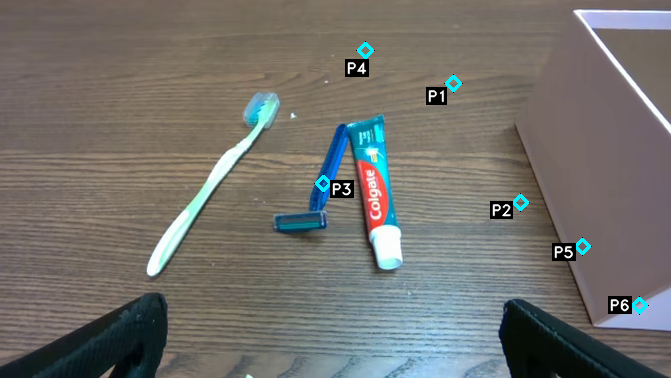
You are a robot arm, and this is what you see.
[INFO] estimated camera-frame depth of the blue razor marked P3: 26.7 cm
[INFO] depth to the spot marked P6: 17.2 cm
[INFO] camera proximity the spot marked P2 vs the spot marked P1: the spot marked P2
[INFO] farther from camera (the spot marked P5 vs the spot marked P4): the spot marked P4
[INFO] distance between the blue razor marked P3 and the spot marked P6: 20.1 cm
